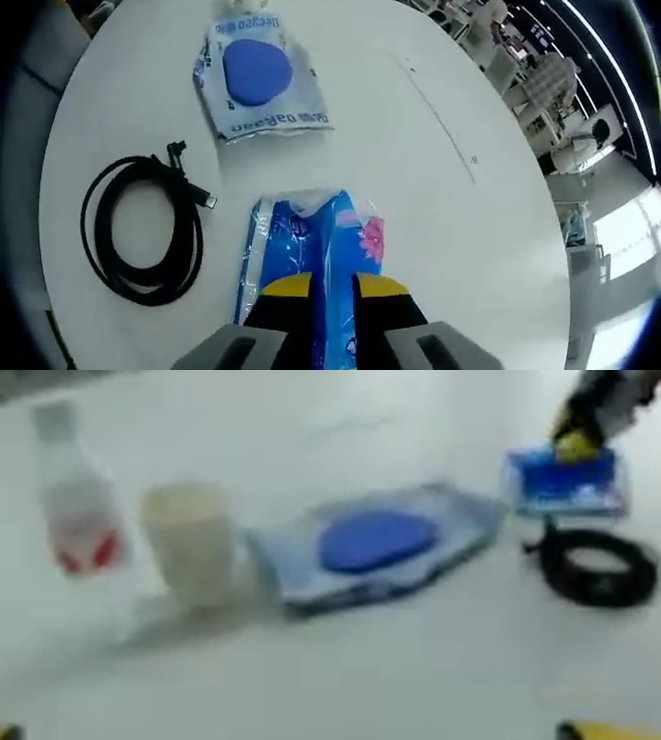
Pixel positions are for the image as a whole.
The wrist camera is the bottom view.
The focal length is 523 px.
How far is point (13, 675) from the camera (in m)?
0.324
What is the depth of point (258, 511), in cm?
50.8
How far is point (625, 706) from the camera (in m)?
0.254
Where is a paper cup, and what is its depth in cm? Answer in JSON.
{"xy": [192, 542], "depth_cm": 34.2}
